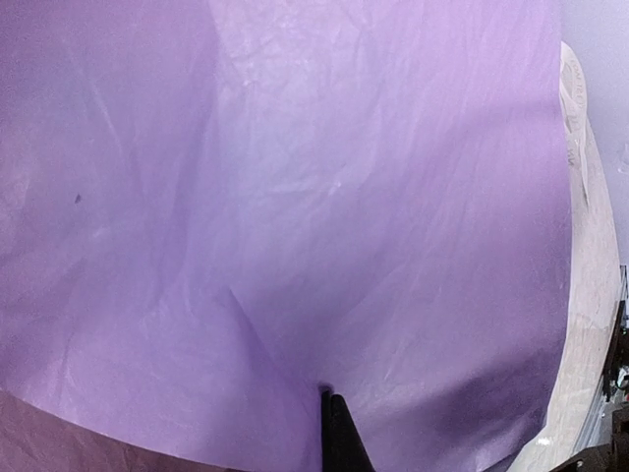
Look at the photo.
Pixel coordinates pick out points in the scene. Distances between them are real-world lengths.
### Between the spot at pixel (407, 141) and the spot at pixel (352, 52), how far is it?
1.7 in

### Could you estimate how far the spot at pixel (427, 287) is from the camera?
5.2 in

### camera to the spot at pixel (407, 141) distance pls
5.4 in

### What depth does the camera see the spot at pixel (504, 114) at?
7.8 in

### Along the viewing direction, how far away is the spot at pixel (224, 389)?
3.2 in

